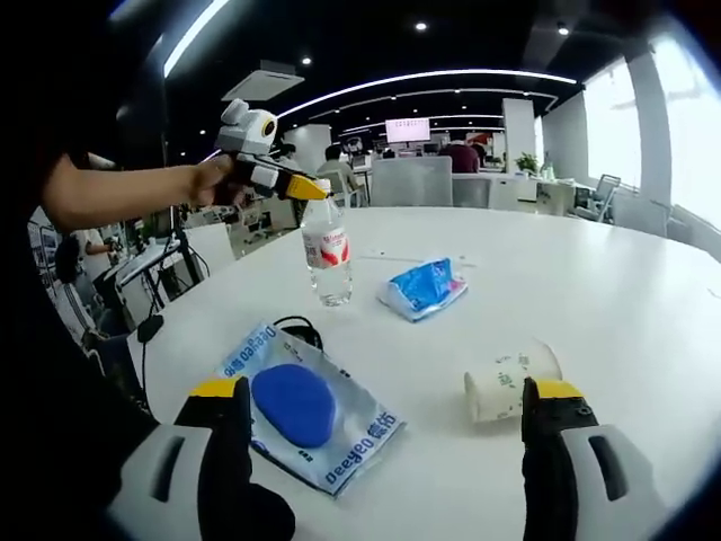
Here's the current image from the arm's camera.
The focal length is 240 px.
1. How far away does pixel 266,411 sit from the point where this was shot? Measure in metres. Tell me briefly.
Approximately 0.21 metres.
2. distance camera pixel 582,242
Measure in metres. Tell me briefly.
0.56 metres from the camera.
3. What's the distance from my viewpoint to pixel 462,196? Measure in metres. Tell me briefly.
Roughly 1.32 metres.
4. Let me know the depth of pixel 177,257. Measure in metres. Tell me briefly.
I'd say 1.55 metres.
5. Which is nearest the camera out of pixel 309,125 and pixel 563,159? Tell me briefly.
That would be pixel 563,159.
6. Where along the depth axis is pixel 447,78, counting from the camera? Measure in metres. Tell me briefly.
3.16 metres, roughly.
